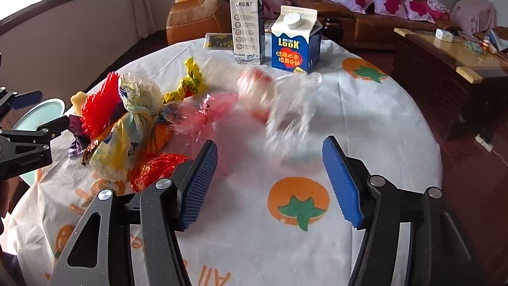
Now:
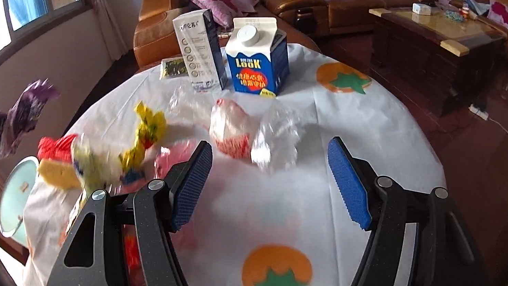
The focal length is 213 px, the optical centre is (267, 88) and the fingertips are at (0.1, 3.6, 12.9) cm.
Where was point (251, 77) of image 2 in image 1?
[289, 55]
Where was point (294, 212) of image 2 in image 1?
[315, 159]
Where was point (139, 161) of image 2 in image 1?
[177, 103]
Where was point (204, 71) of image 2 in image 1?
[248, 45]
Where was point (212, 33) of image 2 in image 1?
[261, 14]
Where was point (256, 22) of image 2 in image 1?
[301, 11]
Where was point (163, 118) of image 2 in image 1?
[204, 78]
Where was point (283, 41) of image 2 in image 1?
[320, 31]
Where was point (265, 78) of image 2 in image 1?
[301, 58]
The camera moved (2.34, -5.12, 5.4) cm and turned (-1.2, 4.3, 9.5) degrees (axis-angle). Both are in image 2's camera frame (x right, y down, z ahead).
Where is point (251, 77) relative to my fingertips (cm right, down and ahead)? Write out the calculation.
Match in image 1: (289, 55)
Lens distortion: small
Without the rotation = (289, 55) rotated by (1.2, -4.3, -9.5) degrees = (267, 49)
Disparity in y = 49 - 77 = -28 px
Pixels from centre = 49 - 88 = -39 px
Depth = (focal length × move down - pixels from centre × move ahead) / disparity = (213 × (-5.12) - (-39) × 5.4) / (-28) = (-1090.56 - (-210.6)) / (-28) = -879.96 / (-28) = 31.4 cm
Right of the camera = (x - centre x) × depth / focal length = (251 - 267) × 31.4 / 213 = -2.4 cm
Down from the camera = (y - centre y) × depth / focal length = (77 - 88) × 31.4 / 213 = -1.6 cm
Offset = (right, down, depth) - fingertips = (-2.4, -1.6, 31.4) - (0.1, 3.6, 12.9) = (-2.5, -5.2, 18.5) cm
Between the fingers? no
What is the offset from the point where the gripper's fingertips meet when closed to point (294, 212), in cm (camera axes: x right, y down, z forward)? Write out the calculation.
Match in image 1: (315, 159)
Lens distortion: too large to triangulate
Estimated depth ≈ 16.3 cm
Right of the camera ≈ 2.3 cm
Down from the camera ≈ 10.9 cm
Offset = (right, down, depth) - fingertips = (2.3, 10.9, 16.3) - (0.1, 3.6, 12.9) = (2.2, 7.3, 3.4) cm
Between the fingers? no
